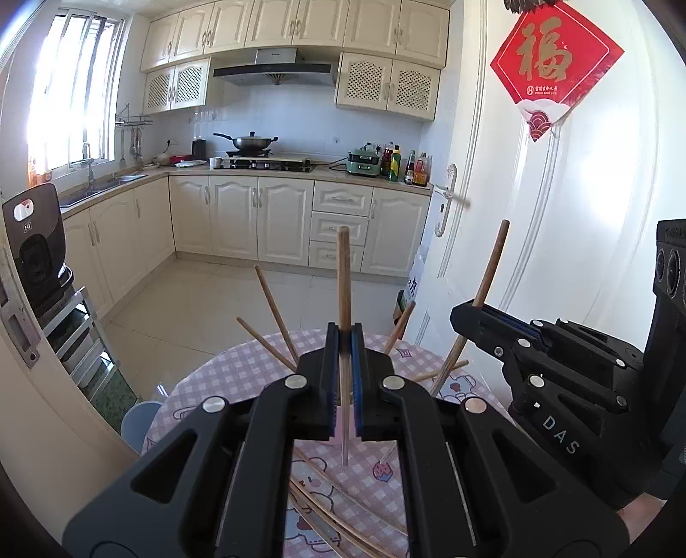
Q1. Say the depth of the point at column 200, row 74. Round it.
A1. Around 149 centimeters

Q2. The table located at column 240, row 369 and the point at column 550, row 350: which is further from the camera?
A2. The table located at column 240, row 369

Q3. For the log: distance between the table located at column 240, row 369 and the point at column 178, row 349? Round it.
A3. Around 110 centimeters

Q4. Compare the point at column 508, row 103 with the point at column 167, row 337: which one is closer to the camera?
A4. The point at column 508, row 103

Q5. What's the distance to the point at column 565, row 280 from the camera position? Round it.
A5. Around 36 centimeters

